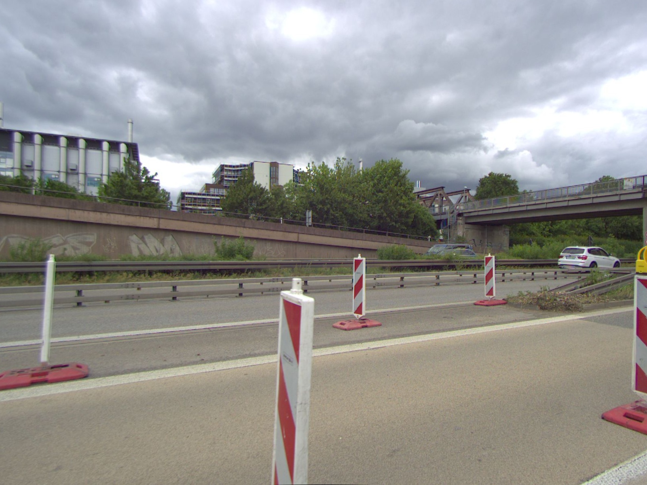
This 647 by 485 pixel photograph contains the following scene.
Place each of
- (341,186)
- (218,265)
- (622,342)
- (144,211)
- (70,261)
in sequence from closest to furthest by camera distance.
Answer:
(622,342) → (70,261) → (218,265) → (144,211) → (341,186)

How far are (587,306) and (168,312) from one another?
987cm

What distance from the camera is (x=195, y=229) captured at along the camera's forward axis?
89.3 ft

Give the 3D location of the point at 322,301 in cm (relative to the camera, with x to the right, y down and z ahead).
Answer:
(-2, 146, 1026)

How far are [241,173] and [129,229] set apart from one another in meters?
18.2

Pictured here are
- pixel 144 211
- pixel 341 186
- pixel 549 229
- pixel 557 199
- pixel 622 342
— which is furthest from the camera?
pixel 549 229

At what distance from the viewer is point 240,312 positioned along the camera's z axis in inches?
334

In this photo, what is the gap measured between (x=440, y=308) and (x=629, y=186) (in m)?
38.6

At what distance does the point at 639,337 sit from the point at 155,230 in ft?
86.4

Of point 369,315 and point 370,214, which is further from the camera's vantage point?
point 370,214

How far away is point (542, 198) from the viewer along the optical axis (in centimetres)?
4534

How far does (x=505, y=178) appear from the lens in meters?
66.4

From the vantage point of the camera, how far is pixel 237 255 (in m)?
16.3

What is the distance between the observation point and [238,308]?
362 inches

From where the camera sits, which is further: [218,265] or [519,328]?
[218,265]

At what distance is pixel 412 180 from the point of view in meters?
55.3

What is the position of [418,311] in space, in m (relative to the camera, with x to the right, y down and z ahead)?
(2.13, 1.48, 8.93)

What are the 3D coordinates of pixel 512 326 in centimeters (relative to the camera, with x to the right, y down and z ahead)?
(348, 148, 731)

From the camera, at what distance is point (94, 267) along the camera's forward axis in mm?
13647

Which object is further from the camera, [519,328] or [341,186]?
[341,186]

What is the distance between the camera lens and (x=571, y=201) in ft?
142

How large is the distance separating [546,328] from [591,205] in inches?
1651

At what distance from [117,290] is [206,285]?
2.68m
